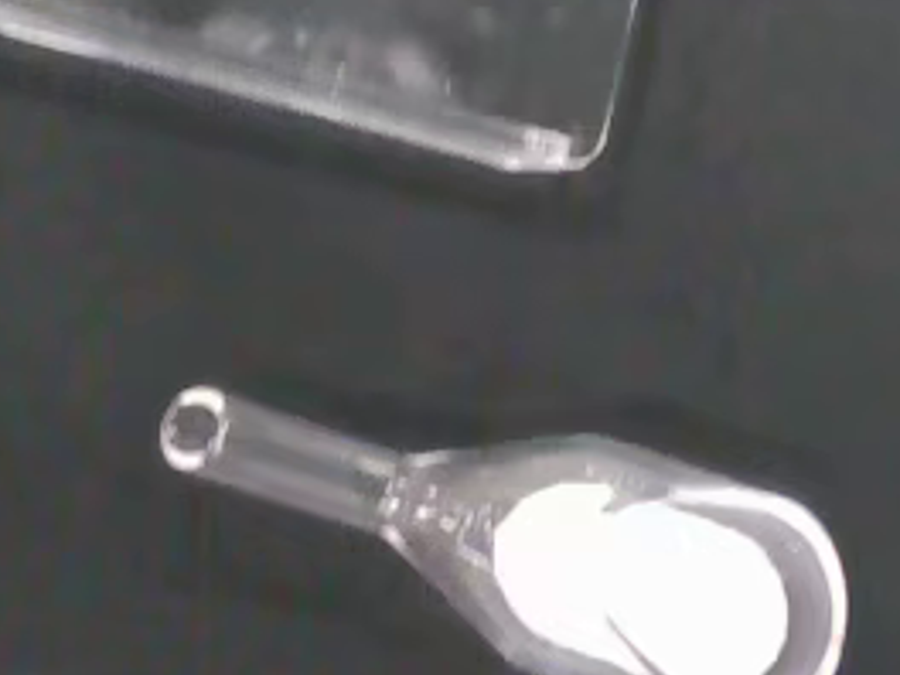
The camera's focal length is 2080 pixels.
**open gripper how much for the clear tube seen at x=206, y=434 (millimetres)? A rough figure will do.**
around 12 millimetres

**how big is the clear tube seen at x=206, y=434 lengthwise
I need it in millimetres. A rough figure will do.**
around 36 millimetres

